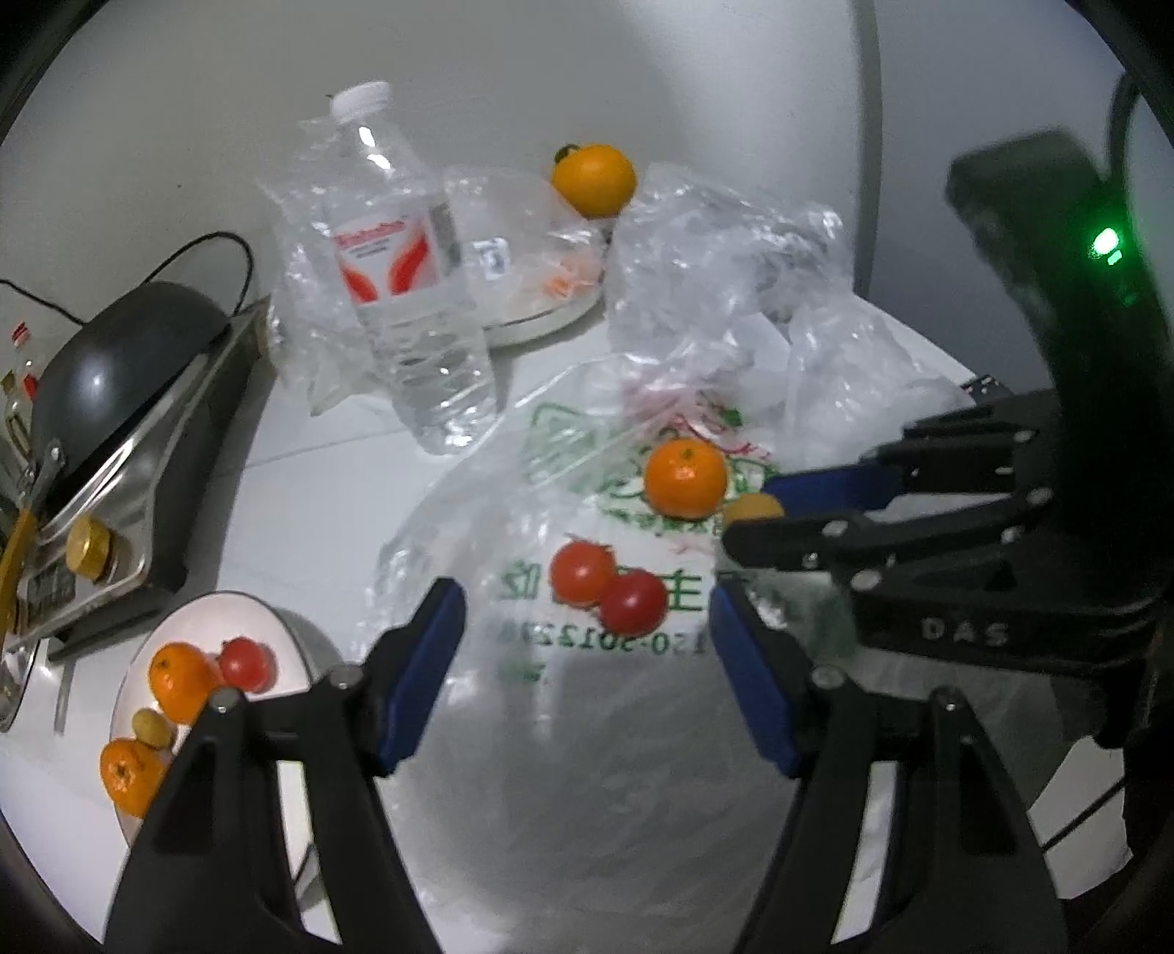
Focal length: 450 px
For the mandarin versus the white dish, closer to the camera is the mandarin.
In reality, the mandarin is 40 millimeters wide.
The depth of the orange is 409 millimeters.
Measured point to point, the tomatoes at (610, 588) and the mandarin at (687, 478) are 62 millimeters apart.
